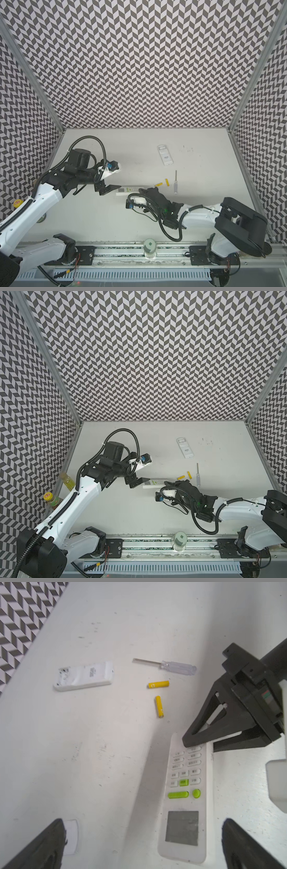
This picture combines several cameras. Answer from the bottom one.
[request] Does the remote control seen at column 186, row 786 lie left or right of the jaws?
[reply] Right.
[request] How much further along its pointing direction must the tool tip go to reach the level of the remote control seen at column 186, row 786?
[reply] 0.079 m.
